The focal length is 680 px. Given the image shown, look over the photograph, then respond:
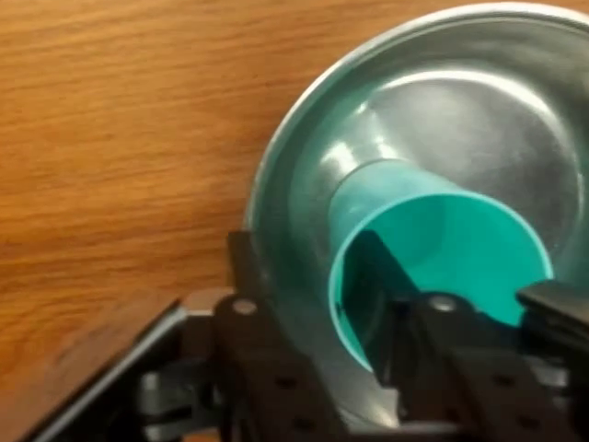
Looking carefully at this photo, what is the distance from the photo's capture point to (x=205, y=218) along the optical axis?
0.237 meters

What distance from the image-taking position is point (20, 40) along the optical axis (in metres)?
0.219

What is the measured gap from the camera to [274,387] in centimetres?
9.9

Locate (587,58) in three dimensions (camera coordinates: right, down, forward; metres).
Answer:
(0.077, -0.044, 0.194)

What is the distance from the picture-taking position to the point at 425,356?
11.3 cm

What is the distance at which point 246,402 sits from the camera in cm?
9.8

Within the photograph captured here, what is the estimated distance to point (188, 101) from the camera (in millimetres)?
226

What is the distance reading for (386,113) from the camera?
0.734 feet

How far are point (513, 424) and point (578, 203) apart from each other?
6.04 inches

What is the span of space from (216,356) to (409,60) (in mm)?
131

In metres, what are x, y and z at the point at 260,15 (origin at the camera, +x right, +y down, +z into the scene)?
(-0.011, -0.067, 0.220)

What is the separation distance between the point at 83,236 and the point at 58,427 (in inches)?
6.11

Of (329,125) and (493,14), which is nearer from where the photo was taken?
(493,14)

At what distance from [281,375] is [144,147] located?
5.75 inches

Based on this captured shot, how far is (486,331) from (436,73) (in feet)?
0.388

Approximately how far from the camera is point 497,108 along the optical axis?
0.734ft

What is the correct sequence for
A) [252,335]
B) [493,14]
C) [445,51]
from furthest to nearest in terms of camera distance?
[445,51], [493,14], [252,335]

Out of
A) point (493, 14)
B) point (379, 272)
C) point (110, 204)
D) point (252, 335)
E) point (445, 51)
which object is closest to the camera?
point (252, 335)

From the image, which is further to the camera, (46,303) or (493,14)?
(46,303)

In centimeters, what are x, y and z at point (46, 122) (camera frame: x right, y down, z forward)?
(-8.7, -3.4, 22.6)

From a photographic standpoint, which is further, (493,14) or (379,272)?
(493,14)

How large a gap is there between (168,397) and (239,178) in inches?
5.31

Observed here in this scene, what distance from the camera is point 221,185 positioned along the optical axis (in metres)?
0.234
